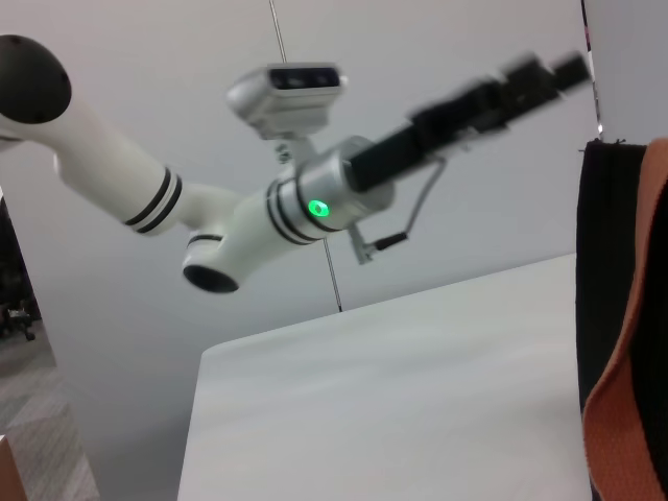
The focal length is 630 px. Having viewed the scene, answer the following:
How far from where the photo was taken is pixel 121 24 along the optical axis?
30.40 inches

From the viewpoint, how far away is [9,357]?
14.698 feet

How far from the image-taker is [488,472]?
396 mm

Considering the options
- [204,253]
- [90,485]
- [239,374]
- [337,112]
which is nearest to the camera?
[204,253]

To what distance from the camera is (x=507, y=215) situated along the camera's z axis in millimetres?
884

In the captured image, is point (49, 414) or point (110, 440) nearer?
point (110, 440)

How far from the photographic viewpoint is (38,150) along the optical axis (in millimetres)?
789

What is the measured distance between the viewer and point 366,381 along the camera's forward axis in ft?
1.909

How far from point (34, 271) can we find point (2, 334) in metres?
4.828

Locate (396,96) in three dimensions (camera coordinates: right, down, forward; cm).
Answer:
(7.2, -20.4, 83.1)

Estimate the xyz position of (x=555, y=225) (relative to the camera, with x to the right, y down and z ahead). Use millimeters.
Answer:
(302, -37, 895)

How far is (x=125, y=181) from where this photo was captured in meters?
0.483

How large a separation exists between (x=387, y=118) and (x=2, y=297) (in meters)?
4.720

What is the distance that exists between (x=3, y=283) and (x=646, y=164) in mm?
5277

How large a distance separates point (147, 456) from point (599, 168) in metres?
0.777

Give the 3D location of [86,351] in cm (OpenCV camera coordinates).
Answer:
(-33.7, 13.1, 84.2)

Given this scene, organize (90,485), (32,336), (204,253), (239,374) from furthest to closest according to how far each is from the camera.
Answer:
(32,336)
(90,485)
(239,374)
(204,253)

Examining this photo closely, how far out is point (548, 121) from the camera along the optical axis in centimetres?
86.4

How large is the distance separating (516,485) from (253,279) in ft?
1.747

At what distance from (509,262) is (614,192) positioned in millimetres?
636

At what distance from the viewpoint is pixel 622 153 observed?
270 mm

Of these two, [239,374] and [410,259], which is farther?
[410,259]

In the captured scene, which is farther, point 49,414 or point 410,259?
point 49,414
